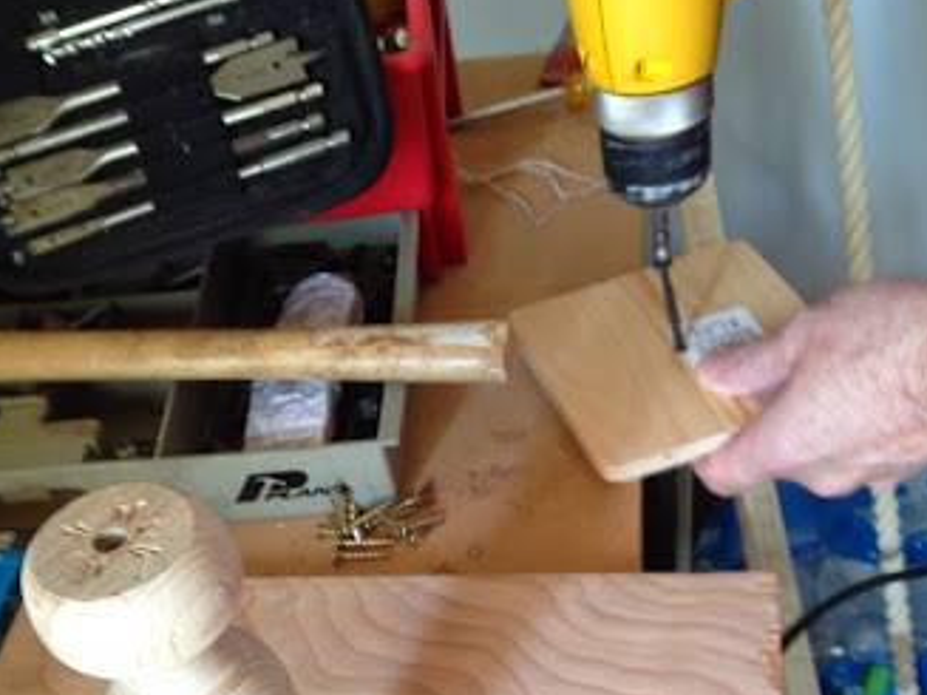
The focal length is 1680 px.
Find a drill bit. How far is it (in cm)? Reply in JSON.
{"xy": [667, 270], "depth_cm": 96.9}
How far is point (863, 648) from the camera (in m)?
1.317
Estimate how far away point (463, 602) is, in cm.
88.5
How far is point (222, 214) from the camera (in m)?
0.969
